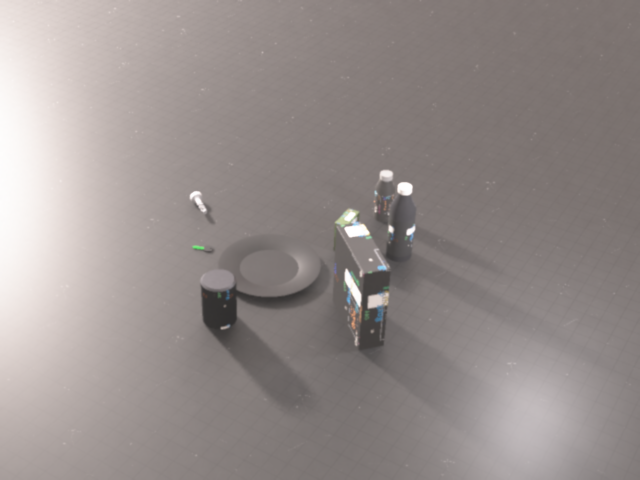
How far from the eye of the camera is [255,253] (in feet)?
7.47

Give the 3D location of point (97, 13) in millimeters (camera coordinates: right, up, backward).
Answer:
(-768, 782, -3373)

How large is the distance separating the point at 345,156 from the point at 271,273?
558 mm

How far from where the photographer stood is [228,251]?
89.24 inches

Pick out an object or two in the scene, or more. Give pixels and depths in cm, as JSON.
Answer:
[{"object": "box", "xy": [361, 285], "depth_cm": 193.3}]

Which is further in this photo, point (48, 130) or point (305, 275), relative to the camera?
point (48, 130)

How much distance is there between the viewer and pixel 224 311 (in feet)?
6.67

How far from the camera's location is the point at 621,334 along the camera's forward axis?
6.862ft

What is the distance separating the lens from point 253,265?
224.1cm

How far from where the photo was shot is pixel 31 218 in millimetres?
2372

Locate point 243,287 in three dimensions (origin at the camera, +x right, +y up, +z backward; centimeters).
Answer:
(-16.9, -10.5, -216.2)

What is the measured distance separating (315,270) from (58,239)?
61.7cm

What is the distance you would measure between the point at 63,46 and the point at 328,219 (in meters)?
1.27

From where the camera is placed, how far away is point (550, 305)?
7.098 ft

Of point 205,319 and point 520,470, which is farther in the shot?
point 205,319

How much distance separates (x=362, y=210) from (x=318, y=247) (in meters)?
0.19

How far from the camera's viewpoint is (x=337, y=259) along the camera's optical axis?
2065 mm

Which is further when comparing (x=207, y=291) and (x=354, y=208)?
(x=354, y=208)
